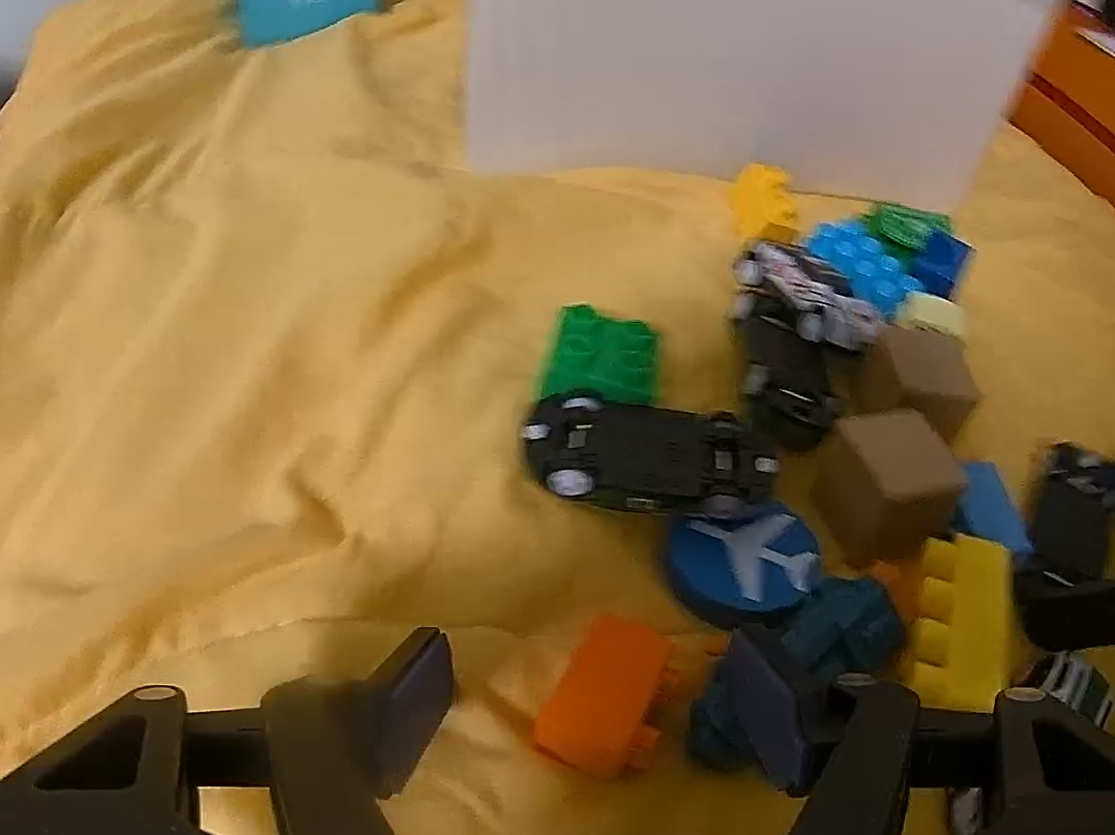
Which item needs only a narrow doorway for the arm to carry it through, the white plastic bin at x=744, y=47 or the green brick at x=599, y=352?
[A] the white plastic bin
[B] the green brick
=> [B]
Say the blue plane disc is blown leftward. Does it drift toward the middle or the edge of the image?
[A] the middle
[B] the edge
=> [A]
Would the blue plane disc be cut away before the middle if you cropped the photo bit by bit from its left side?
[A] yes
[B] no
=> [B]
